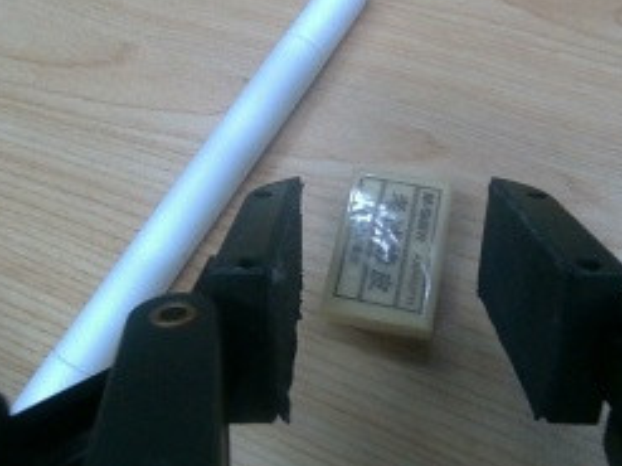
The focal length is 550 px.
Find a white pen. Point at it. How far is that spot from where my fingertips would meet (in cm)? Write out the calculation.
Where the fingertips would meet: at (382, 232), depth ≈ 11.2 cm
White pen: at (227, 164), depth ≈ 12.7 cm
Ahead = object depth - fingertip depth = 12.7 - 11.2 = 1.5 cm
Right of the fingertips ≈ -3.5 cm
Down from the fingertips ≈ -1.5 cm
Straight-line distance = √(ahead² + right² + down²) = √(1.5² + (-3.5)² + (-1.5)²) = 4.1 cm
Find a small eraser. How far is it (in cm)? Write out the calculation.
Position in the image: (386, 250)
Edges: (375, 330), (405, 177)
Size in pixels = √((405 - 375)² + (330 - 177)²) = 156 px
True size ≈ 3.3 cm
Distance from the camera = focal length · true size / size in pixels = 550 · 3.3 / 156 = 11.6 cm
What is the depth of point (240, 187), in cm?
13.4
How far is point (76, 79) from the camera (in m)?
0.154
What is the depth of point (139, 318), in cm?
6.8
